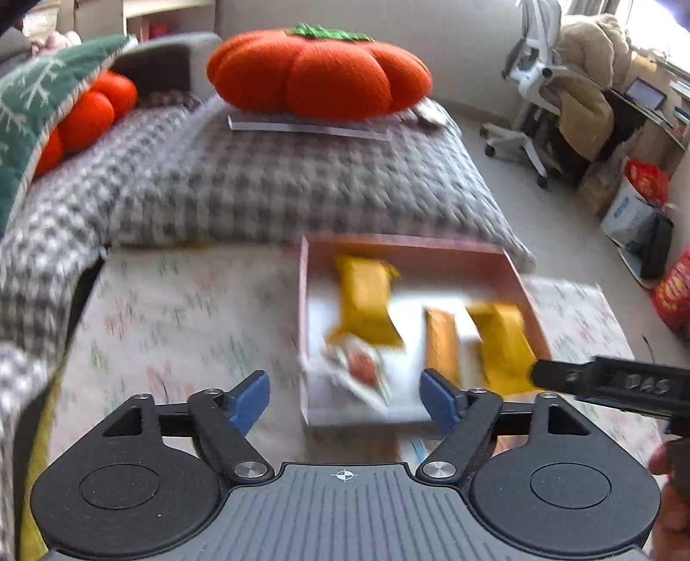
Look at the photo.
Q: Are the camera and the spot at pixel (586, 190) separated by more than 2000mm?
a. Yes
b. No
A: b.
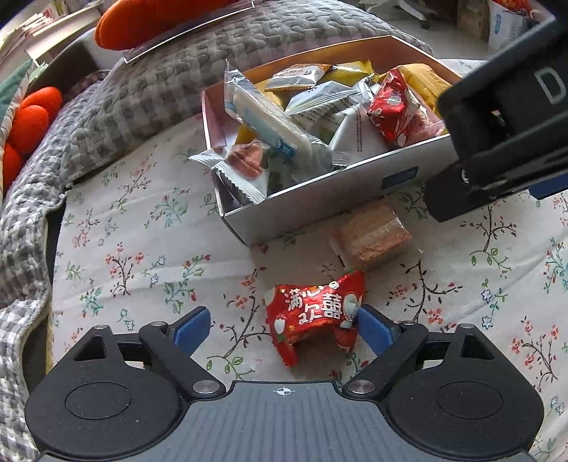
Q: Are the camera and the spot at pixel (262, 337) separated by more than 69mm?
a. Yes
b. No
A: a.
